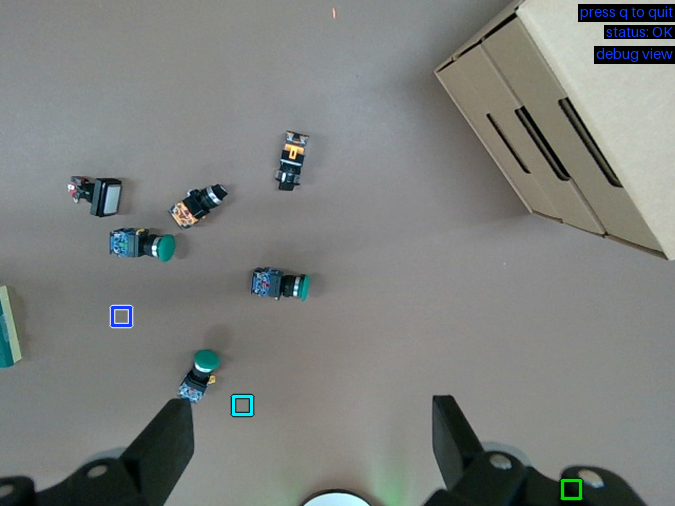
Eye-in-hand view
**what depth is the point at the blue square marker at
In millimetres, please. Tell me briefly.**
609 mm or so.

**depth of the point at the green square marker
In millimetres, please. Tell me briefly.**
Estimated at 93 mm.

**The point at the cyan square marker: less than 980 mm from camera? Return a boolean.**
true

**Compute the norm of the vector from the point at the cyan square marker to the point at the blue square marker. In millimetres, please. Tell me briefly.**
230 mm

